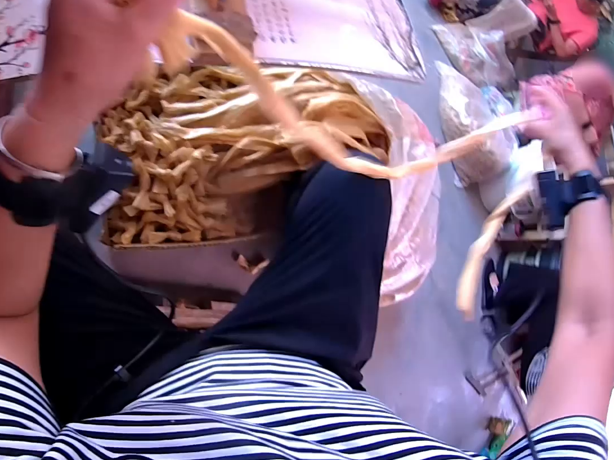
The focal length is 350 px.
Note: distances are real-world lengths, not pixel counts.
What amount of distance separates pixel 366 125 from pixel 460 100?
3.412 ft

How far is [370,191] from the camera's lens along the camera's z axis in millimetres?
442

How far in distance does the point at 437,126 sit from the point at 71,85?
4.775ft

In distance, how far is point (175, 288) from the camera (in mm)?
738

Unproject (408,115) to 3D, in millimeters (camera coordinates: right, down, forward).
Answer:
(187, -198, 574)

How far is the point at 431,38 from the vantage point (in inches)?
57.77

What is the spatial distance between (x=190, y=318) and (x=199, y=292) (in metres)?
0.300

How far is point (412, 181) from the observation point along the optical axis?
0.574 metres

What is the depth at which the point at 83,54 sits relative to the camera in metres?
0.125

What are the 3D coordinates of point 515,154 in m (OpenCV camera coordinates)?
(0.955, -0.317, 1.315)

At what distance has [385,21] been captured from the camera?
0.452 m

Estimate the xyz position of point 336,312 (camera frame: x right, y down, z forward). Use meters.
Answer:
(0.039, 0.100, 0.413)

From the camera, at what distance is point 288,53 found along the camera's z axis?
349 millimetres

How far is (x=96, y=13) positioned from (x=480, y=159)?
4.708ft

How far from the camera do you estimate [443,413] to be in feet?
4.118

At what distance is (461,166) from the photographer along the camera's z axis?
1.351 meters

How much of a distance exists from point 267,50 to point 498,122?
0.350 meters

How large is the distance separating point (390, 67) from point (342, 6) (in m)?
0.108
